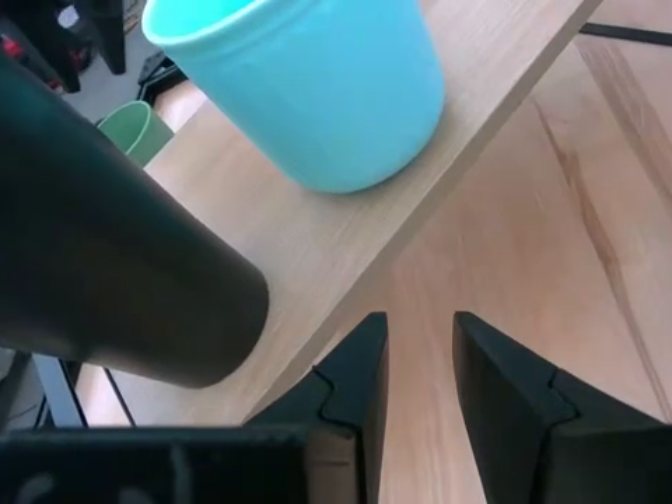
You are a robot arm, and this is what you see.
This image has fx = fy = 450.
(1) Were the wrist camera rolled upside down about its lens axis, would the cyan mug at pixel <315, 69> show up to the right or left of the thin dark bracket at pixel <654, 37>?
Solution: right
(2) If you kept only the pixel columns with index below width / 2, would the thin dark bracket at pixel <654, 37> still be visible?
Solution: no
(3) If you ran a tape measure from the lens to each object, which of the cyan mug at pixel <315, 69> or the thin dark bracket at pixel <654, 37> would give the smaller reading?
Solution: the cyan mug
(4) With view-space z negative in front of the camera, would the cyan mug at pixel <315, 69> or the thin dark bracket at pixel <654, 37> have a z of greater magnitude? Answer the cyan mug at pixel <315, 69> or the thin dark bracket at pixel <654, 37>.
Solution: the thin dark bracket
